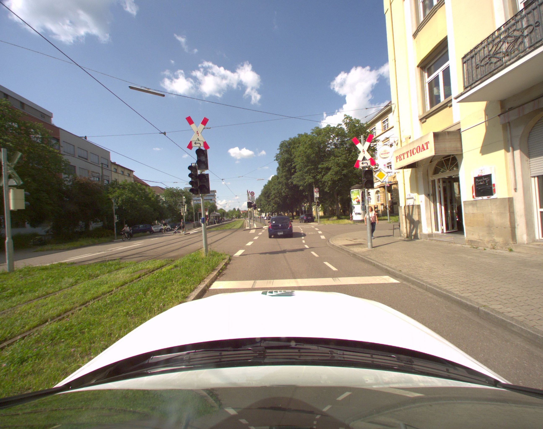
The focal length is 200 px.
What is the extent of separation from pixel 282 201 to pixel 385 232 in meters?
36.9

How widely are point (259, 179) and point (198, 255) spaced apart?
29600 mm

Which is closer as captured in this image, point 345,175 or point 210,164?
point 210,164

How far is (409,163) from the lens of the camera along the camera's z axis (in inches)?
311

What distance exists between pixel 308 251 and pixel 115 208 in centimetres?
2634

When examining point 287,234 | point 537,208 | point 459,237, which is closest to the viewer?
point 537,208

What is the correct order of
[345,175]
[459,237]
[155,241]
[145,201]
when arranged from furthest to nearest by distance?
1. [145,201]
2. [345,175]
3. [155,241]
4. [459,237]

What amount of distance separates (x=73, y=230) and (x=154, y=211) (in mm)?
19393

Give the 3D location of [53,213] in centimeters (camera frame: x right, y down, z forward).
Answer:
(-2387, 3, 2190)

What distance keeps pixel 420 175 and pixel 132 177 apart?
245ft

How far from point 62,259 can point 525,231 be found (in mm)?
18428

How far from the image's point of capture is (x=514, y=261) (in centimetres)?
464

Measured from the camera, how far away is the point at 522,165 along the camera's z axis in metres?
5.39

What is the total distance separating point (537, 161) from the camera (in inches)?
202

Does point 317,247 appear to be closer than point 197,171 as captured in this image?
No

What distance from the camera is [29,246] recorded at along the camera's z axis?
785 inches

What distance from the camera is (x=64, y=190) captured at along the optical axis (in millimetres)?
21966

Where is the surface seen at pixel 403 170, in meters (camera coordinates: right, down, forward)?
(6.10, -2.00, 9.64)

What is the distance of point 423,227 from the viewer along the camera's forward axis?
878 cm

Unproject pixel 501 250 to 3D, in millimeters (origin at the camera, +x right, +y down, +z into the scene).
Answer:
(6222, 1016, 5583)

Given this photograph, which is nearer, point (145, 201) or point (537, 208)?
point (537, 208)

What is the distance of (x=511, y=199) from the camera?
5568 mm

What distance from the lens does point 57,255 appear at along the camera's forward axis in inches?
501
